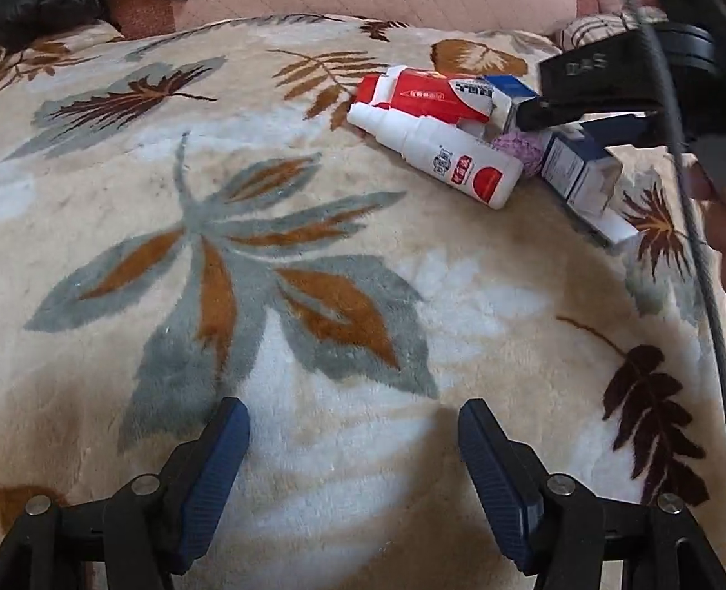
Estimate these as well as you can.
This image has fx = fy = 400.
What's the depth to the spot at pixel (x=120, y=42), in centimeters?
31.6cm

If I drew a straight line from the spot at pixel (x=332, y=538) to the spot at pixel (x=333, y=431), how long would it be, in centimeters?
3.2cm

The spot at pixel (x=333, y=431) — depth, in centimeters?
11.2cm

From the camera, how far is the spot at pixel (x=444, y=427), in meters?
0.118m

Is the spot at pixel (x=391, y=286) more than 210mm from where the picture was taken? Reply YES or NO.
NO

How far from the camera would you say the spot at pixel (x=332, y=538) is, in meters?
0.092m

